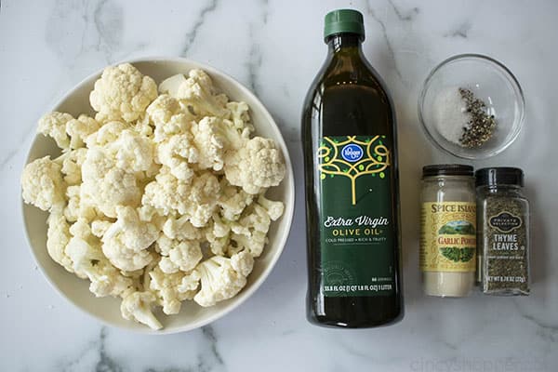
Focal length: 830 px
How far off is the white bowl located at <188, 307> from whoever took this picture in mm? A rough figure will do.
751 millimeters

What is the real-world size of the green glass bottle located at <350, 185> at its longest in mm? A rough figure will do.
275 millimeters

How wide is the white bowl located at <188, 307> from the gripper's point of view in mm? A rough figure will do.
244 millimeters

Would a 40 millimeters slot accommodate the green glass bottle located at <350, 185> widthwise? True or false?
false

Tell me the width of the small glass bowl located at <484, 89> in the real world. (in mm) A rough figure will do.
99 millimeters

